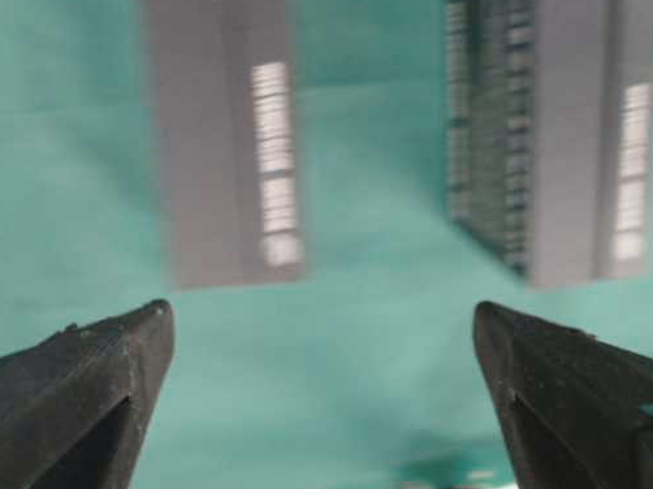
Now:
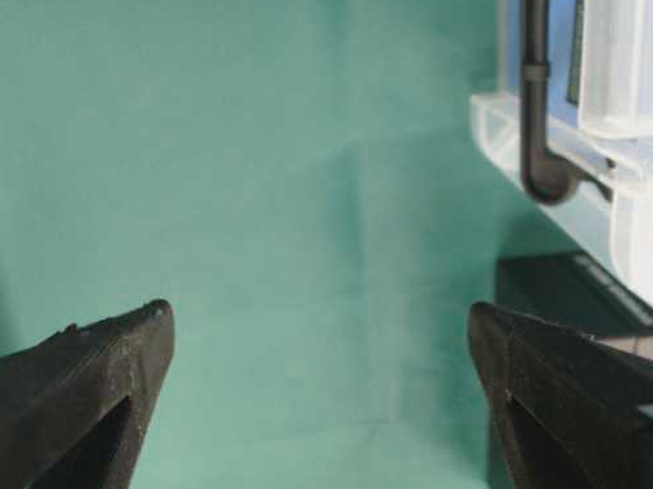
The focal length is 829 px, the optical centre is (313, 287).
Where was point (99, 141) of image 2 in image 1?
out of view
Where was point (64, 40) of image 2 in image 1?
out of view
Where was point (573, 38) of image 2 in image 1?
out of view
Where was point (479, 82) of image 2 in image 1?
out of view
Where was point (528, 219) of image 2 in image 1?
out of view
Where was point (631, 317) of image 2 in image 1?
out of view
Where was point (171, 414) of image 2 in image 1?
out of view
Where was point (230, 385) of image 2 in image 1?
out of view
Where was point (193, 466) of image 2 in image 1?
out of view
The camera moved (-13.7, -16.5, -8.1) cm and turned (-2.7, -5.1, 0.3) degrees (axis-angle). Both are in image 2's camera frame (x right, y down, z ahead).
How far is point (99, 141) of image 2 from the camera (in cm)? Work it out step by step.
Match in image 1: out of view, so can't triangulate
Estimated depth ≈ 36.0 cm
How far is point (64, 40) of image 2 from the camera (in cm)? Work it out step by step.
Match in image 1: out of view, so can't triangulate
Estimated depth ≈ 34.0 cm
